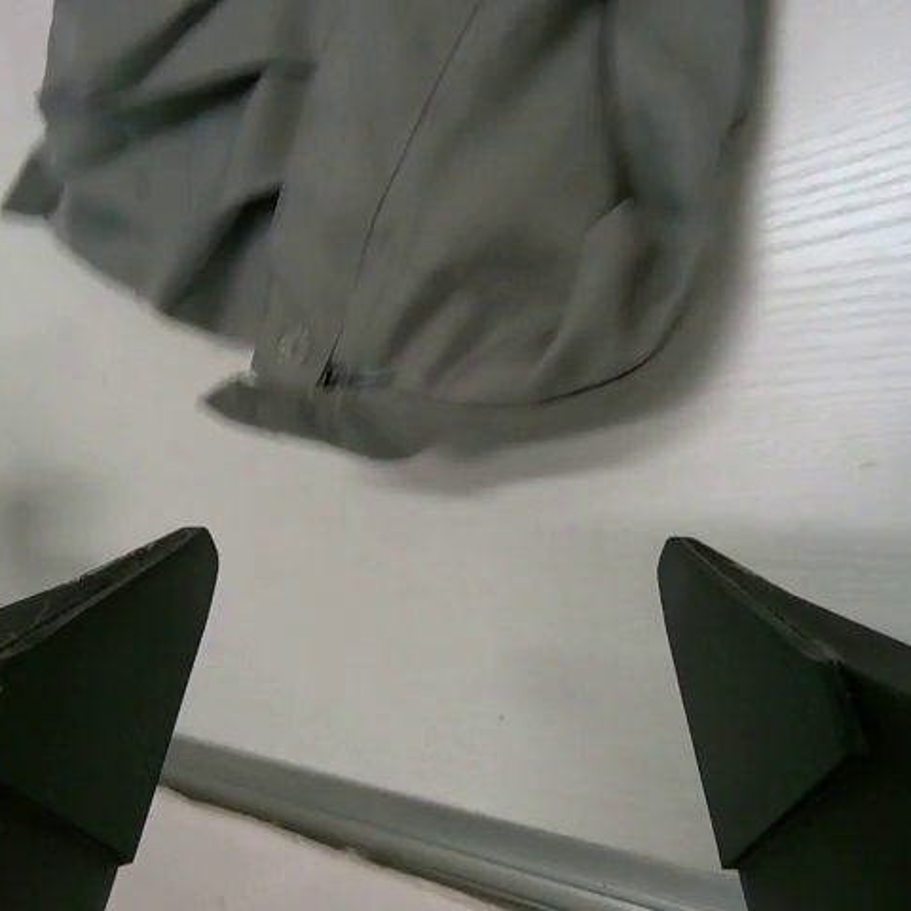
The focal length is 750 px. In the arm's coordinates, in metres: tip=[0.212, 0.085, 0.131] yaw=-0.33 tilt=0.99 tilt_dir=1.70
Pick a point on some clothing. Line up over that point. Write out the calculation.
Clothing: pixel (429, 190)
Spot straight below the gripper: (649, 502)
Gap right in the image ≈ -0.061 m
Gap up in the image ≈ 0.103 m
Image right, in the arm's axes = (cos(yaw), sin(yaw)) = (cos(-0.33), sin(-0.33)) = (0.946, -0.324)
Image up, in the arm's axes = (-sin(yaw), cos(yaw)) = (0.324, 0.946)
Move = gap right × image right + gap up × image up = -0.061 × (0.946, -0.324) + 0.103 × (0.324, 0.946) = (-0.024, 0.117) m
Target = tip + move = (0.212, 0.085) + (-0.024, 0.117) = (0.188, 0.202) m
Length of the move = √((-0.024)² + 0.117²) = 0.119 m
Lined up already (within 0.02 m)? 0.119 ≥ 0.02, so no
